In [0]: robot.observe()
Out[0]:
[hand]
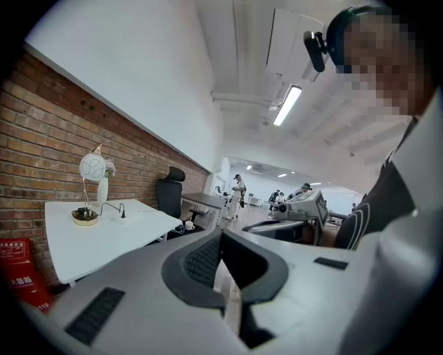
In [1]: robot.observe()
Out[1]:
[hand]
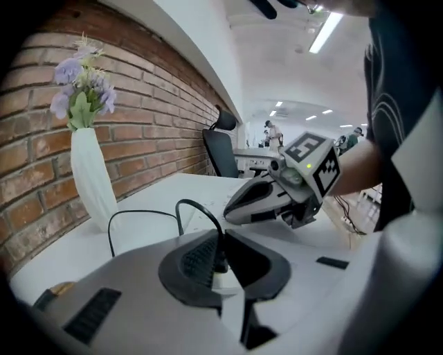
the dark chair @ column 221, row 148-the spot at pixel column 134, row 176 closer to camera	spot at pixel column 134, row 176
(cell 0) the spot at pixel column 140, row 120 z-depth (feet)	2
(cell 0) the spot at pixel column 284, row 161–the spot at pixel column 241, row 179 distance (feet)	5
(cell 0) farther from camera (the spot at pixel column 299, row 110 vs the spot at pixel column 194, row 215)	spot at pixel column 299, row 110
